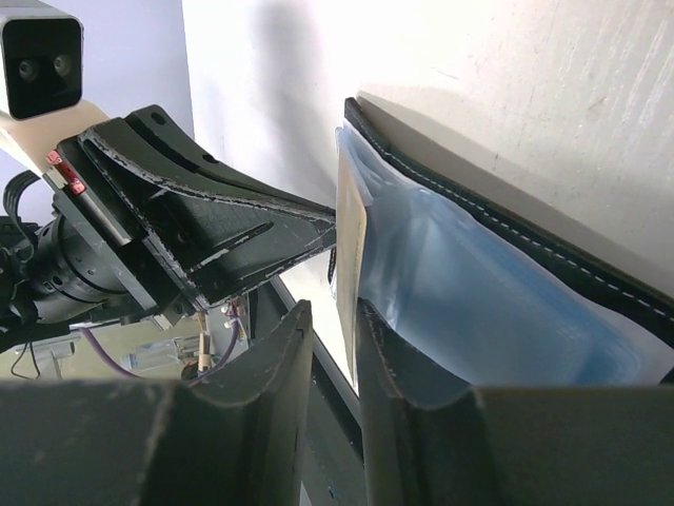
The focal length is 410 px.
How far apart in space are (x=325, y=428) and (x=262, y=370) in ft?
0.739

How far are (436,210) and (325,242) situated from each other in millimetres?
85

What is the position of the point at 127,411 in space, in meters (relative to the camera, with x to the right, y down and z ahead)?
(-0.017, 0.012, 0.032)

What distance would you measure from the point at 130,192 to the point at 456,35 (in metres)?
0.149

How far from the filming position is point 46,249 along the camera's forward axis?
0.217 metres

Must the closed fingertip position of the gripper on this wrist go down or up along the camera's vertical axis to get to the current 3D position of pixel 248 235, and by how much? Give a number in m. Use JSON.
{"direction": "up", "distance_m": 0.029}

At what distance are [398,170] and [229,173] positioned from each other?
0.329ft

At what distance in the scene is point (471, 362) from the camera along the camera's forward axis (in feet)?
0.394

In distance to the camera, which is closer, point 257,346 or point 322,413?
point 257,346

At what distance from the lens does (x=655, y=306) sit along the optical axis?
85mm

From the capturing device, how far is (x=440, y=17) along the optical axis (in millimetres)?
130

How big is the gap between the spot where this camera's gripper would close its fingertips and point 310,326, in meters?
0.028

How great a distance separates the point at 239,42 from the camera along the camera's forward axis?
328mm

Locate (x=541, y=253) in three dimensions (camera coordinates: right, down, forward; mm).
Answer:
(48, -1, 97)

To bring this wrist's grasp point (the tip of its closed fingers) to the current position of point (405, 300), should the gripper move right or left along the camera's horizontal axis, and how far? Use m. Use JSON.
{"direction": "right", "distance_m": 0.024}

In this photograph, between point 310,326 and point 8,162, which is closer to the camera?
point 310,326

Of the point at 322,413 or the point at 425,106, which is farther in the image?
the point at 322,413

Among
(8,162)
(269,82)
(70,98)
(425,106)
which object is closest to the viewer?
(425,106)

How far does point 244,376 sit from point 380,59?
13.5 cm

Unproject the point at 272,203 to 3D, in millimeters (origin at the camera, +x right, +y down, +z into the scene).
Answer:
(-31, -25, 191)

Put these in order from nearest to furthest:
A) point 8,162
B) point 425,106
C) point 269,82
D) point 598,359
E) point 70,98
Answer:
1. point 598,359
2. point 425,106
3. point 70,98
4. point 269,82
5. point 8,162

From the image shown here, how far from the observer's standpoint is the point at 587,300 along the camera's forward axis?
0.088m

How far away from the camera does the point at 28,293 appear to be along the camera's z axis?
22.5cm

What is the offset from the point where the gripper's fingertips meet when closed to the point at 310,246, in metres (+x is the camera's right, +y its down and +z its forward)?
(-0.012, -0.024, 0.050)

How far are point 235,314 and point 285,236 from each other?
1.085ft

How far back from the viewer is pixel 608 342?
8.5 cm

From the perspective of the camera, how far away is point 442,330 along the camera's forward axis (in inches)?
5.02
